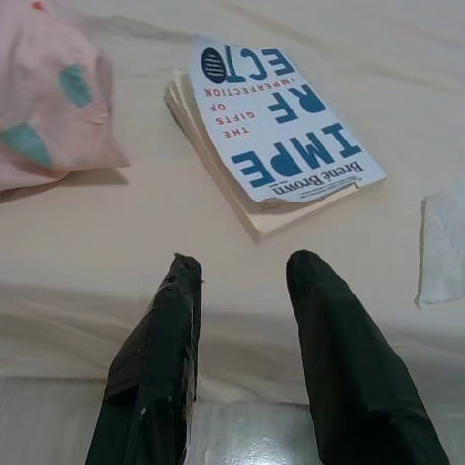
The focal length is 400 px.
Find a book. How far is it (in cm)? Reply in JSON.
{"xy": [277, 152], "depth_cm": 36.2}
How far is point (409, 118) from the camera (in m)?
0.41
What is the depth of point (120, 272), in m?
0.34
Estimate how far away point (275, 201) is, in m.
0.33
